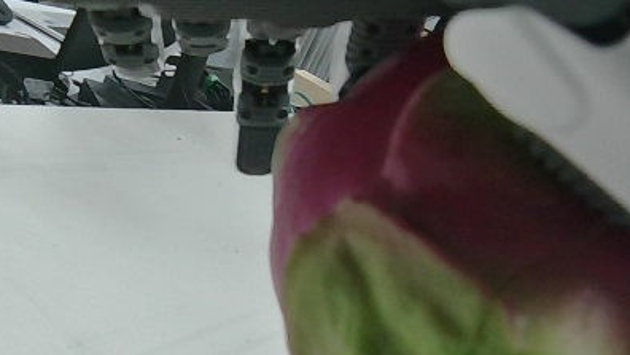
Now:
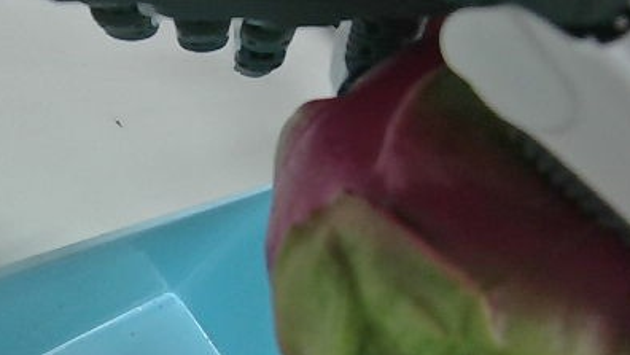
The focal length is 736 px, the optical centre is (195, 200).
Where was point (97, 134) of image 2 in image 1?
out of view
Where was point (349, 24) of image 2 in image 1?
on the gripper
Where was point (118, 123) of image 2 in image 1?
out of view
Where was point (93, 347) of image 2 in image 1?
out of view
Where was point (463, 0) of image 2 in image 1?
on the gripper
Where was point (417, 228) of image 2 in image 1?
on the gripper
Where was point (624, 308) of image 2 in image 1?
on the gripper
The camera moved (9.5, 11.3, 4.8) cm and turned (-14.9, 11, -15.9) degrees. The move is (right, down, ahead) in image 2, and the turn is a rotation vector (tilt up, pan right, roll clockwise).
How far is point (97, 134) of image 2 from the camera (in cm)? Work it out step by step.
In image 1: out of view, so can't triangulate
Depth ~ 52.8 cm
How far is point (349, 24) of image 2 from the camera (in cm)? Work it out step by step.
In image 1: it moves with the camera, so can't triangulate
Depth ~ 12.3 cm
